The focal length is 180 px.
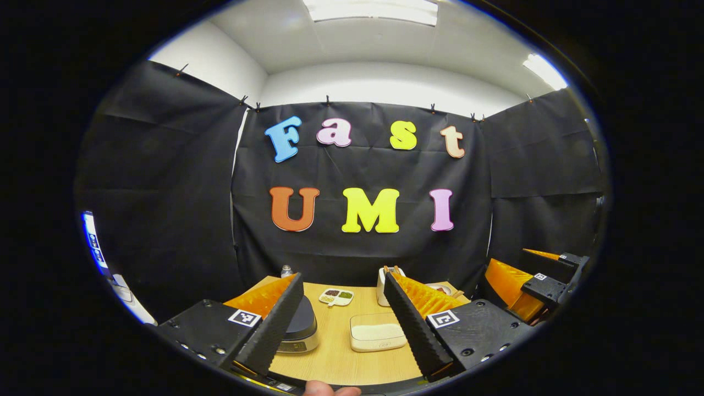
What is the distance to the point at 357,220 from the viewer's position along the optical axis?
1.06m

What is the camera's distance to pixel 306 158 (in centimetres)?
106.7

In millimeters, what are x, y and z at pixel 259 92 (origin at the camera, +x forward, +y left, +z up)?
(1169, 849, 1133)

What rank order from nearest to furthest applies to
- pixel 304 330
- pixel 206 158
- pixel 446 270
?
pixel 304 330 < pixel 206 158 < pixel 446 270

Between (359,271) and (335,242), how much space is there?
0.27m

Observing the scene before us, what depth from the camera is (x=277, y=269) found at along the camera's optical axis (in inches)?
38.95

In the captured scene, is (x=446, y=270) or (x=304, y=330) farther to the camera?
(x=446, y=270)

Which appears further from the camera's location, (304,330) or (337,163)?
(337,163)

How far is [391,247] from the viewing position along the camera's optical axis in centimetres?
103.5

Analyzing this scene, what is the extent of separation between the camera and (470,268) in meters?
0.89

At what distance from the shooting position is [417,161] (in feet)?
3.42

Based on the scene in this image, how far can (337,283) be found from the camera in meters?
1.01

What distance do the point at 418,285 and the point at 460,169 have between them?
1109 mm

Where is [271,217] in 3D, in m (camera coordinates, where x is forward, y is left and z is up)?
(1.027, 0.502, -0.125)

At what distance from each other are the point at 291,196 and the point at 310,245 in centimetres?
36.4

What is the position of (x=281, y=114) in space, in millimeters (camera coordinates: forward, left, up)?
(1064, 509, 711)

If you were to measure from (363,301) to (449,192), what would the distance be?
2.838 feet

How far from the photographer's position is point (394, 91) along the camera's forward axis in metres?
1.15

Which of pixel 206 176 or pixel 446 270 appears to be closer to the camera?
pixel 206 176

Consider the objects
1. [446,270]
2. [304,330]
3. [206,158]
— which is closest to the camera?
[304,330]

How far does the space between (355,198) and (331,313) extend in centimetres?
73.8

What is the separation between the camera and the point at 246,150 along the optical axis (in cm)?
103.4

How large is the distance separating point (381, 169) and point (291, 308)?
1.03 metres
